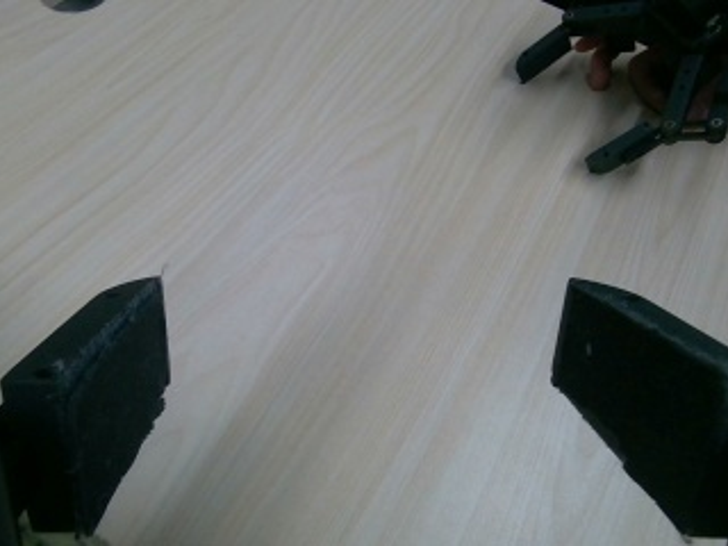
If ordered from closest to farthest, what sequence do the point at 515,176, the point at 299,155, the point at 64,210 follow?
the point at 64,210 → the point at 299,155 → the point at 515,176

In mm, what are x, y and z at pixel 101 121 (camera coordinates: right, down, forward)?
(-166, -96, 298)

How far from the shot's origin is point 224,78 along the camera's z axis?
0.33 metres

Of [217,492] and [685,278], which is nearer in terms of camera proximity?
[217,492]

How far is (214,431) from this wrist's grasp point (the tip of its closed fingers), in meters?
0.14

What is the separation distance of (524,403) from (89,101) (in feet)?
1.04

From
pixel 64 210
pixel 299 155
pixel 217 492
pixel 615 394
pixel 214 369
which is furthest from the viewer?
pixel 299 155

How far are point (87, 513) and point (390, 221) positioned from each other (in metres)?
0.25

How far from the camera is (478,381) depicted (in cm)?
25.9

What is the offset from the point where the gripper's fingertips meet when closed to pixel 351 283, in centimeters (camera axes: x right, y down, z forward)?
(-0.6, -0.2, 15.9)

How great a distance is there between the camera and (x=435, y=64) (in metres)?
0.38

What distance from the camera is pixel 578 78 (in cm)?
39.8

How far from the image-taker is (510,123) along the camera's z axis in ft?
1.18

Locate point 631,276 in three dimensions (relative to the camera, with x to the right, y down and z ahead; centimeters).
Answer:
(15.9, 0.2, 31.0)

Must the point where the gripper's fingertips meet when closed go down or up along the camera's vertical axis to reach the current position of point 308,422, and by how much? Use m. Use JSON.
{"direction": "down", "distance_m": 0.063}

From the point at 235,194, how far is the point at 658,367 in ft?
0.82

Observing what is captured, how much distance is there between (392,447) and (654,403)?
0.565 feet

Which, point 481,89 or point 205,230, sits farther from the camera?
point 481,89

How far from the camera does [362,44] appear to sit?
377 mm

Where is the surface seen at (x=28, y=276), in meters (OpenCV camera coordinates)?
(-0.174, 0.002, 0.241)

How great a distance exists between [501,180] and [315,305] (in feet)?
0.51

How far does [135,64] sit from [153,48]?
21mm

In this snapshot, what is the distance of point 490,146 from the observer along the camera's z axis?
0.34 m

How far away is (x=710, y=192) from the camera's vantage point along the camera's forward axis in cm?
35.8

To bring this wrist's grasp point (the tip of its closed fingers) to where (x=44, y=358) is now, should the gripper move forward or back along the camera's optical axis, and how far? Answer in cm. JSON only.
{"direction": "back", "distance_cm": 5.1}

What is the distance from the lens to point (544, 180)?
0.34 meters

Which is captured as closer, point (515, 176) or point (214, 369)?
point (214, 369)
